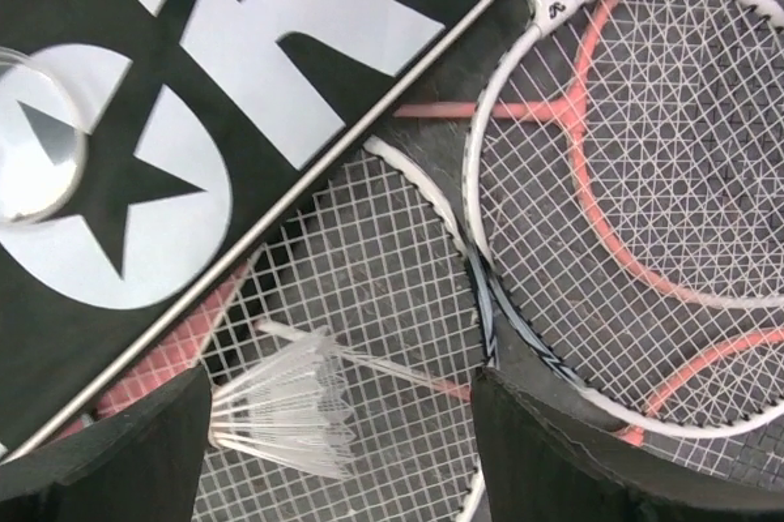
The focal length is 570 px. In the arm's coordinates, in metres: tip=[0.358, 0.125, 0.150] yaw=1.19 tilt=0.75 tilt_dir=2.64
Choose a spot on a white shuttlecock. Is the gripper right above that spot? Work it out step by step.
White shuttlecock: pixel (286, 409)
Going straight down, the gripper lands at: (313, 310)
Offset right in the image ≈ -0.013 m
Offset up in the image ≈ -0.031 m
Image right, in the arm's axes = (cos(yaw), sin(yaw)) = (cos(1.19), sin(1.19)) = (0.372, 0.928)
Image up, in the arm's axes = (-sin(yaw), cos(yaw)) = (-0.928, 0.372)
Move = offset right × image right + offset up × image up = -0.013 × (0.372, 0.928) + (-0.031) × (-0.928, 0.372) = (0.024, -0.024) m
Goal = tip + move = (0.358, 0.125) + (0.024, -0.024) = (0.382, 0.101) m
Distance to move = √(0.024² + (-0.024)²) = 0.034 m
Lined up (within 0.02 m)? 0.034 ≥ 0.02, so no
